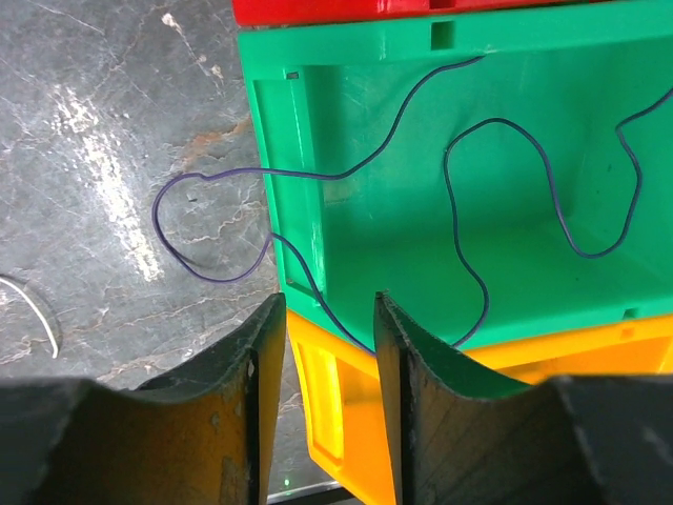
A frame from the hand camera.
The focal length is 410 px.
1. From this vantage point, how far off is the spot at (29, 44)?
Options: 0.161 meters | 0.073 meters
0.161 meters
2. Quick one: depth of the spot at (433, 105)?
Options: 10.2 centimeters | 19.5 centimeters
19.5 centimeters
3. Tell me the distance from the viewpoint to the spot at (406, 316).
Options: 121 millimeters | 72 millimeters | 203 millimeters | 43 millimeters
121 millimeters
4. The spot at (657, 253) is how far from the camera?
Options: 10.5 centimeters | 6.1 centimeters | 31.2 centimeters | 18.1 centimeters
18.1 centimeters
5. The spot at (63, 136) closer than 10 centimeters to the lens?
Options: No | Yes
No
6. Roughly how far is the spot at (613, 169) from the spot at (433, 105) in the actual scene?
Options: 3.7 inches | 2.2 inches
3.7 inches
